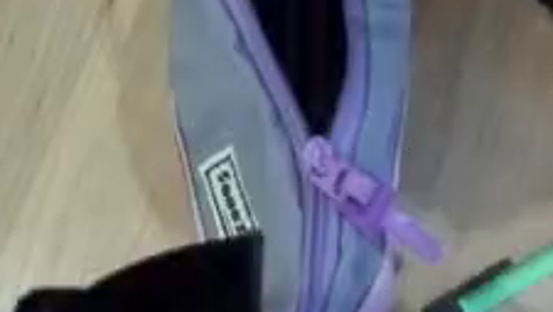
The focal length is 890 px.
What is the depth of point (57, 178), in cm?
37.9
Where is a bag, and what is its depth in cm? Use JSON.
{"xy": [291, 148], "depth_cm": 30.5}
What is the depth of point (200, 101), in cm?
33.8
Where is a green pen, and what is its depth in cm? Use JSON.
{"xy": [478, 298], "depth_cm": 36.8}
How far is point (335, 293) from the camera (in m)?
0.31
